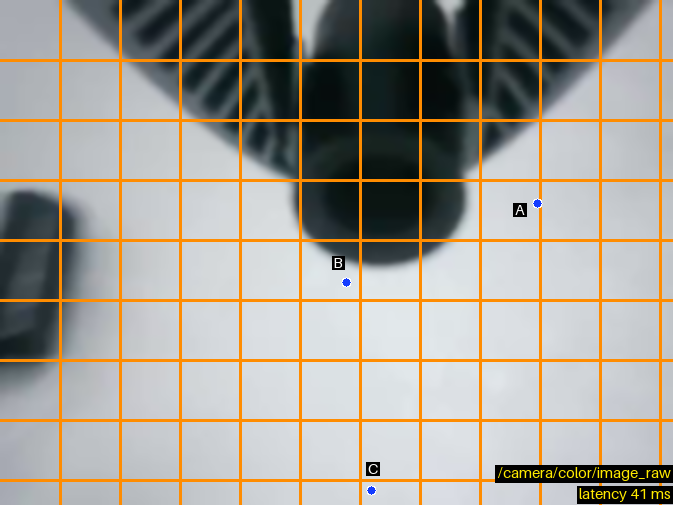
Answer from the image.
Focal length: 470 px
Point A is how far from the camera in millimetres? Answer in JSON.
{"result_mm": 207}
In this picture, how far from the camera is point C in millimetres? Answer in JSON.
{"result_mm": 249}
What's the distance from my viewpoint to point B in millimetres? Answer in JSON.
{"result_mm": 221}
